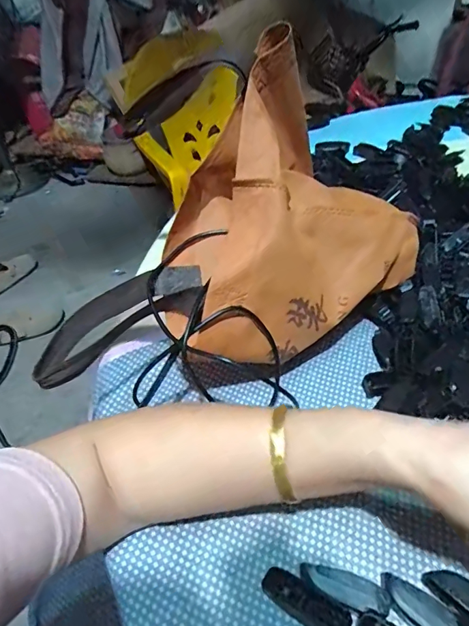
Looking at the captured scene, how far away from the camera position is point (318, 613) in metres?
0.268

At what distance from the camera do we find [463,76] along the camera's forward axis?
1629 millimetres

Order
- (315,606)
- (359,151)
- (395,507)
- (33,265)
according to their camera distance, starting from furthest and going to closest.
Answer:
(33,265)
(359,151)
(395,507)
(315,606)

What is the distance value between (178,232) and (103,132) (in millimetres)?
2624

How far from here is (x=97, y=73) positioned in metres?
2.342

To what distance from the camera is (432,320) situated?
15.33 inches

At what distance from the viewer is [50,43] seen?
2.105m

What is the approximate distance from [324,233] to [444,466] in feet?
0.715

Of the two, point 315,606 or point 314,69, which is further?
point 314,69

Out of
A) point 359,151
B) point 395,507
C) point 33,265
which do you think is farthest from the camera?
point 33,265

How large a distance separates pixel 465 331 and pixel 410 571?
19.8 centimetres

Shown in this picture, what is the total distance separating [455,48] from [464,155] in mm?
1369

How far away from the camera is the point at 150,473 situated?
0.939 ft

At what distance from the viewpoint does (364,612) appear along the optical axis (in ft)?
0.863

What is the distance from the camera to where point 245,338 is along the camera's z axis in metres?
0.339

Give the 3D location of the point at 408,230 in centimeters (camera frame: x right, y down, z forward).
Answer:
(16.1, -7.6, 40.3)

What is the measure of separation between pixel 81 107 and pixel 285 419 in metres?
2.767

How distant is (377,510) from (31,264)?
196.5cm

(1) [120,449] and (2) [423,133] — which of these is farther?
(2) [423,133]

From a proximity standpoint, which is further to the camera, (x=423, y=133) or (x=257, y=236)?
(x=423, y=133)

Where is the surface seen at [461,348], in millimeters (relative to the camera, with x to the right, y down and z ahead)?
(188, 29, 364)

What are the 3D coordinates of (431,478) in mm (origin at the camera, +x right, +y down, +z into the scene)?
(92, 77, 204)

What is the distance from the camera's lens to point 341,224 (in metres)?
0.372
